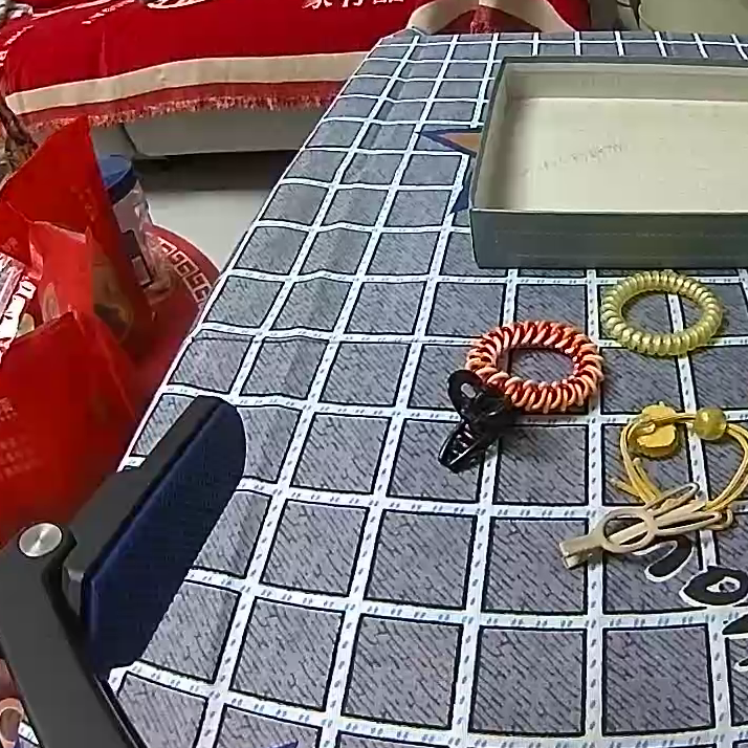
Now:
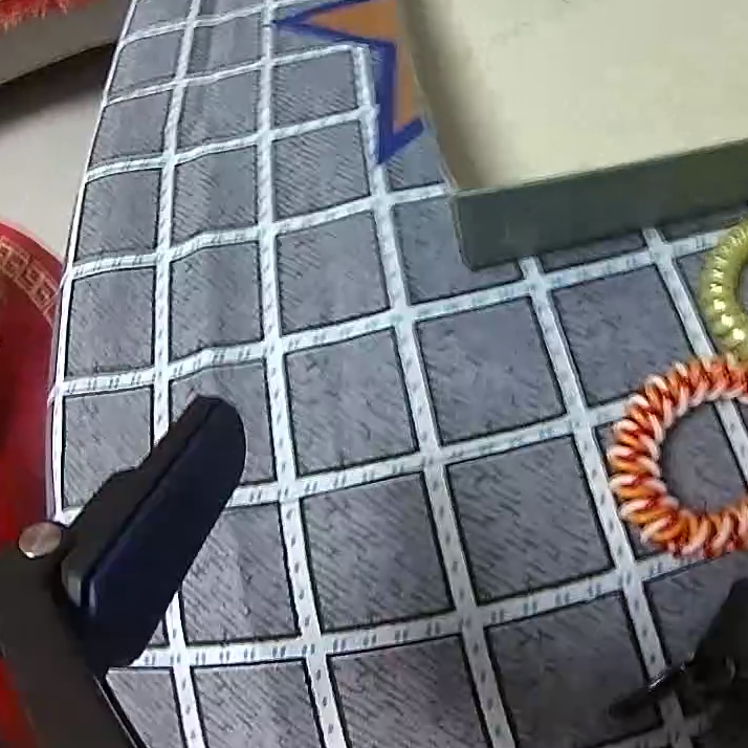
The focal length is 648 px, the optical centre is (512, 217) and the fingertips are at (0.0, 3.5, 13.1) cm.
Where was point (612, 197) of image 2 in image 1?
[563, 236]
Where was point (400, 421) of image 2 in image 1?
[409, 321]
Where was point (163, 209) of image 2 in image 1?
[322, 209]
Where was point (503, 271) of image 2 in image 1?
[496, 272]
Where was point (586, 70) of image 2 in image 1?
[595, 188]
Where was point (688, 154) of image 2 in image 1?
[620, 215]
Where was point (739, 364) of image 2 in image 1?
[607, 335]
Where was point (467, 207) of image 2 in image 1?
[479, 221]
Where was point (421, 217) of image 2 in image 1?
[463, 240]
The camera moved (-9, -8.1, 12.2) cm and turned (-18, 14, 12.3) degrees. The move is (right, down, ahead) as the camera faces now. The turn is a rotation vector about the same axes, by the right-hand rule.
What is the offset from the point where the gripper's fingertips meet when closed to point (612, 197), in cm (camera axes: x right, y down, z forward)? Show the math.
Match in image 1: (563, 236)
Lens distortion: small
Corrected for the turn = (563, 236) rotated by (18, -14, -12.3) degrees = (382, 33)
Disparity in x = 382 - 612 = -230 px
Pixels from centre = 382 - 512 = -130 px
Depth = (focal length · move right - pixels from centre · move ahead) / disparity = (648 · (-9) - (-130) · 12.2) / (-230) = (-5832 - (-1586)) / (-230) = -4246 / (-230) = 18.5 cm
Right of the camera = (x - centre x) · depth / focal length = (612 - 512) · 18.5 / 648 = 2.9 cm
Down from the camera = (y - centre y) · depth / focal length = (197 - 217) · 18.5 / 648 = -0.6 cm
From the fingertips = (right, down, depth) - fingertips = (2.9, -0.6, 18.5) - (0.0, 3.5, 13.1) = (2.9, -4.1, 5.4) cm
Between the fingers? no
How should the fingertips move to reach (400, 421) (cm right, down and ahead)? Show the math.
Match in image 1: (409, 321)
Lens distortion: small
Corrected for the turn = (409, 321) rotated by (18, -14, -12.3) degrees = (242, 155)
Disparity in y = 155 - 421 = -266 px
Pixels from centre = 155 - 217 = -62 px
Depth = (focal length · move down - pixels from centre · move ahead) / disparity = (648 · (-8.1) - (-62) · 12.2) / (-266) = (-5248.8 - (-756.4)) / (-266) = -4492.4 / (-266) = 16.9 cm
Right of the camera ≈ -3.0 cm
Down from the camera ≈ 5.6 cm
From the fingertips = (right, down, depth) - fingertips = (-3.0, 5.6, 16.9) - (0.0, 3.5, 13.1) = (-3.0, 2.1, 3.8) cm
Between the fingers? no
